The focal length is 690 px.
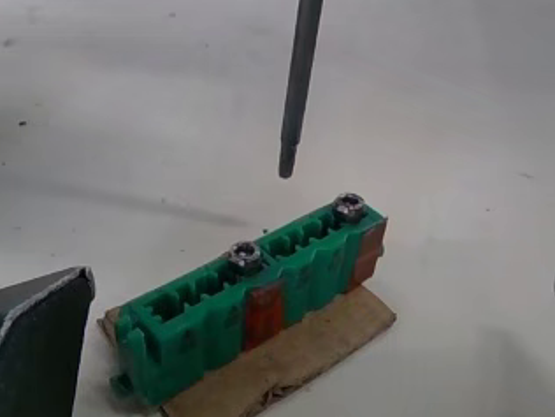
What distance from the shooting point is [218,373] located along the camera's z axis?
0.11 meters

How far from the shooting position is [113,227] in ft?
0.43

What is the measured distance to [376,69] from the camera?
184mm

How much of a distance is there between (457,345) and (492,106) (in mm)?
80

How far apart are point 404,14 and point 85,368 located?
150mm

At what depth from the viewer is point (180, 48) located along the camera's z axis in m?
0.19

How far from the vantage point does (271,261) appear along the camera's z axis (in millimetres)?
107

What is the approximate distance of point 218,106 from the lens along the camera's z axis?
16.5 centimetres

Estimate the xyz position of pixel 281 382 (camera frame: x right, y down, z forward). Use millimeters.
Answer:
(1, 27, 106)

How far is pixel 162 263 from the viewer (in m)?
0.12

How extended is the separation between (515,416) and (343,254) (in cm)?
3.6

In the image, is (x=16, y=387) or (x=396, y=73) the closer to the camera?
(x=16, y=387)

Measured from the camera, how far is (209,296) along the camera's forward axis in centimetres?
10.4

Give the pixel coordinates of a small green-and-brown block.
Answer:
(248, 312)

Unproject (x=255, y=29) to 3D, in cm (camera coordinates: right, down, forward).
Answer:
(-0.6, -5.0, 19.7)

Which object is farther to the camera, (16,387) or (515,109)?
(515,109)

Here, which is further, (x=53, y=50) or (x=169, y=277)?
(x=53, y=50)

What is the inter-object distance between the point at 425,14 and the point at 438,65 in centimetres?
3.2
